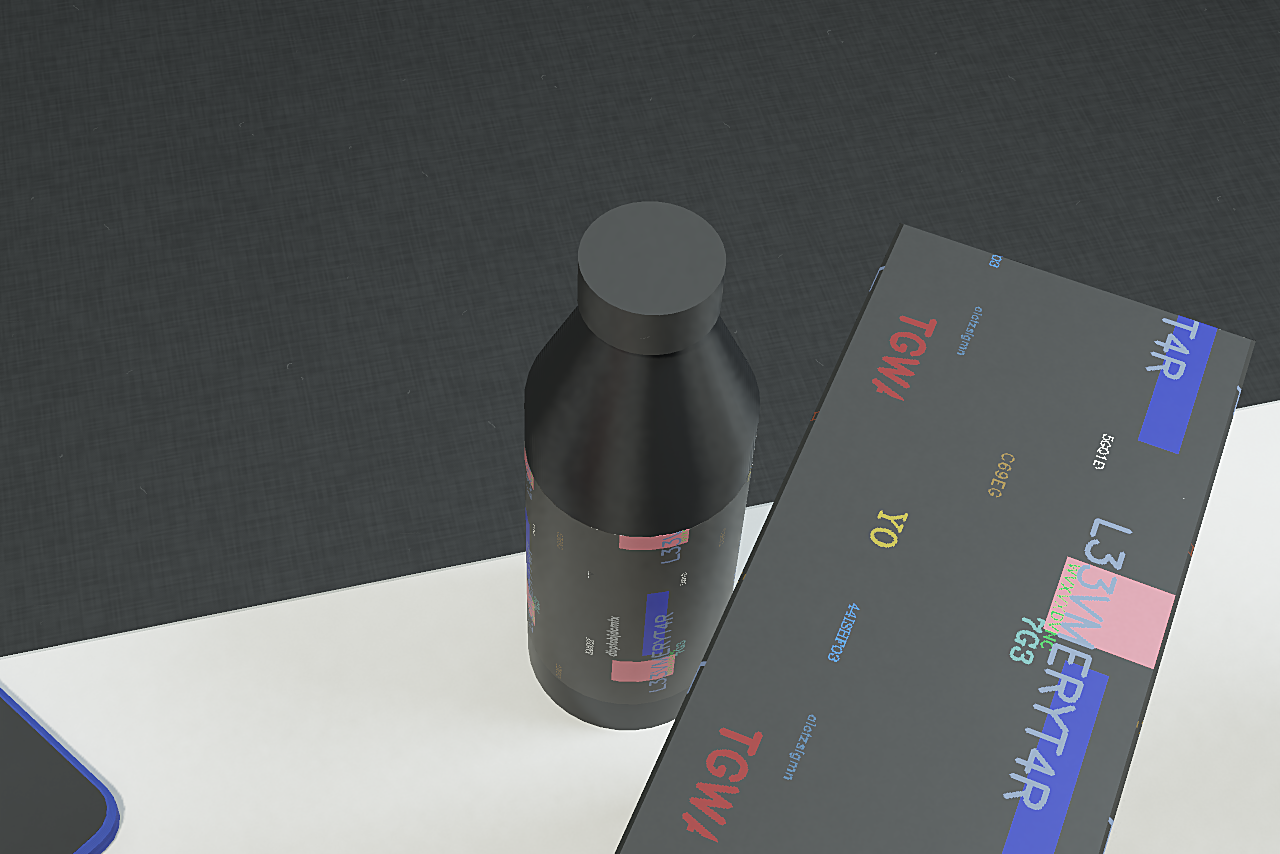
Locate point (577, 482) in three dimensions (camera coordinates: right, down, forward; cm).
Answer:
(-1.3, 1.2, 42.2)

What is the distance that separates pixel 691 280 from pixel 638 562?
0.257 ft

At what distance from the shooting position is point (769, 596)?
0.946ft

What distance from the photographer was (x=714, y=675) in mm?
280

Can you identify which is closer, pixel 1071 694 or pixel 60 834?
pixel 1071 694

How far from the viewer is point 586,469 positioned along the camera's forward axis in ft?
1.375

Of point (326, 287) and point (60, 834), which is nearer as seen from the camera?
point (60, 834)

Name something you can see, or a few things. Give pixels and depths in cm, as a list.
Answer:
- bottle [636, 470]: 41.6 cm

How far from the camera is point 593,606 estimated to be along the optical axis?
18.16 inches

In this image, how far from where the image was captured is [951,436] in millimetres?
306

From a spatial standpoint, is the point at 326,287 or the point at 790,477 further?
the point at 326,287

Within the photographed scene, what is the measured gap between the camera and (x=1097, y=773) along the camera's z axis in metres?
0.274

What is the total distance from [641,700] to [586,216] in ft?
3.286

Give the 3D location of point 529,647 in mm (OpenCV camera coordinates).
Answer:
(-29, 58, 517)

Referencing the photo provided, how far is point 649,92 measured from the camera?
5.082 feet

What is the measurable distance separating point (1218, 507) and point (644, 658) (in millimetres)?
185

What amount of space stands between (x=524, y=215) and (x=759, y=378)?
22.6 centimetres

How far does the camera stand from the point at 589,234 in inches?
15.66
